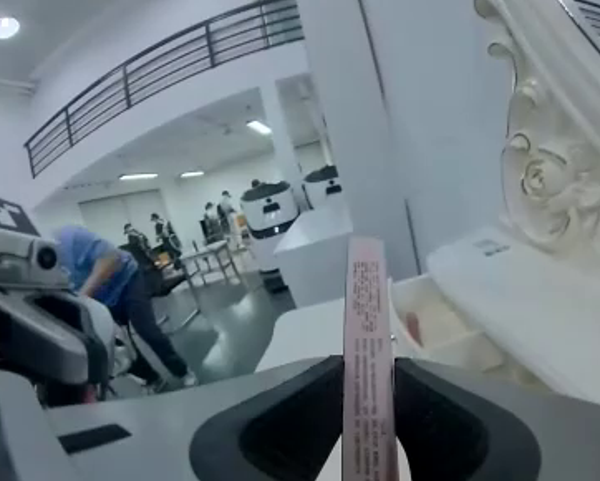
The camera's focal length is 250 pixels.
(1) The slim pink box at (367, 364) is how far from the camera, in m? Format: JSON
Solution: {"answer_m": 0.102}
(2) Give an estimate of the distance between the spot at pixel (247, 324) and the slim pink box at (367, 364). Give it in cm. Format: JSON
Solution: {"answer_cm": 238.2}
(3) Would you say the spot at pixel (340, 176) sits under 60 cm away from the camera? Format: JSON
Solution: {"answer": false}
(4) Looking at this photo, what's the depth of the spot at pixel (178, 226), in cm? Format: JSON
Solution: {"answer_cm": 440.8}
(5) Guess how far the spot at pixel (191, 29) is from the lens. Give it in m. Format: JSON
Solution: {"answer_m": 2.831}
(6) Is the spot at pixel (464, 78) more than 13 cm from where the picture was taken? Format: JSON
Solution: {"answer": true}
